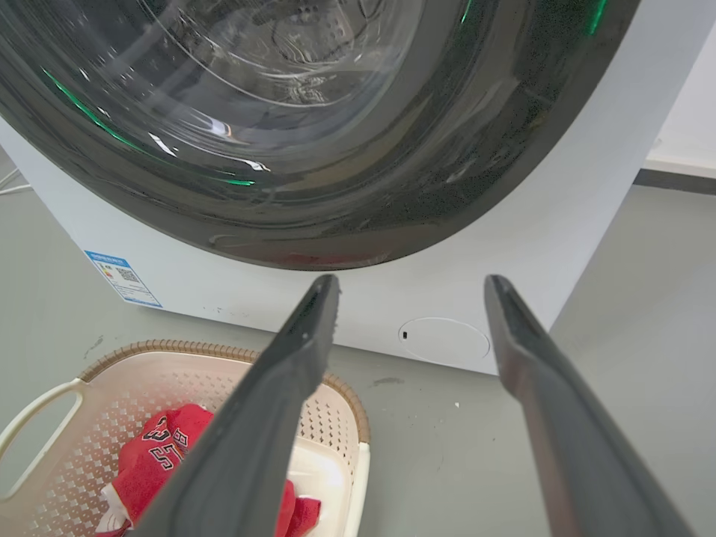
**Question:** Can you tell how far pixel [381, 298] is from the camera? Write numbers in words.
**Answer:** seventeen inches

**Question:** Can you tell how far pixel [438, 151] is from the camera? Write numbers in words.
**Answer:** nine inches

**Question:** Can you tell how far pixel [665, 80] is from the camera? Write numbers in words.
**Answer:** eight inches

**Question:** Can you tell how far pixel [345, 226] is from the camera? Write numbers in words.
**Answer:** twelve inches

